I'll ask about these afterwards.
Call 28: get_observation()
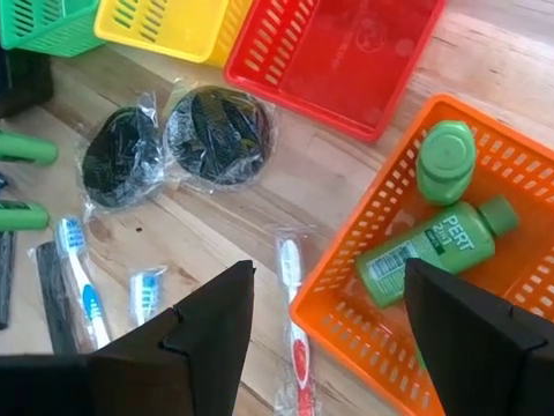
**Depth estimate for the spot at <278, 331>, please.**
285 mm

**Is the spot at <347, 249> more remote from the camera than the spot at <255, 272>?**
No

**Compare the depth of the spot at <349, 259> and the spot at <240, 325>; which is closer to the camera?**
The spot at <240, 325>

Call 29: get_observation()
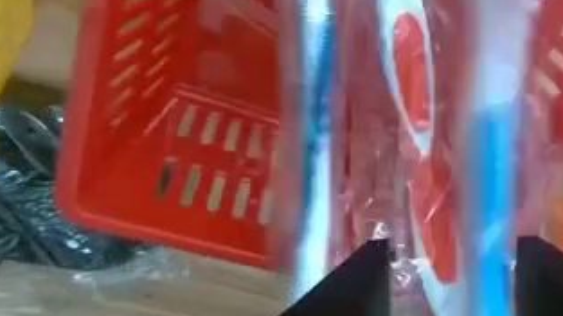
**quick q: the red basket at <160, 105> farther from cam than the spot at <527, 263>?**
Yes

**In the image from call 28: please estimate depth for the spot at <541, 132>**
221 mm

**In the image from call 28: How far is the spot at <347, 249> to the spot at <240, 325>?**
150 mm

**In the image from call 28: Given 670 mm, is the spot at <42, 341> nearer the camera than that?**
Yes

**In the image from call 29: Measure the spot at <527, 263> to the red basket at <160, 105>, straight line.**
124 mm

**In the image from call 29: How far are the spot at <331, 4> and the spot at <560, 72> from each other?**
62 mm

